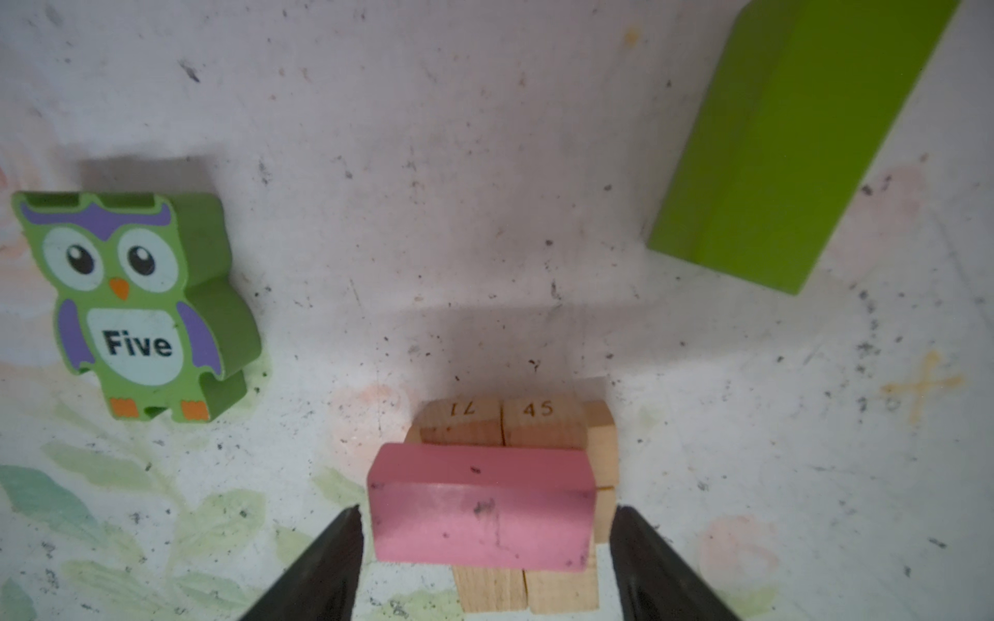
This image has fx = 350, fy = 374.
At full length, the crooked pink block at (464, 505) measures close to 0.059m.
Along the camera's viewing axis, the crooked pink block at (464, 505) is 0.091m out.
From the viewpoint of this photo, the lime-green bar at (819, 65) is 0.071m away.
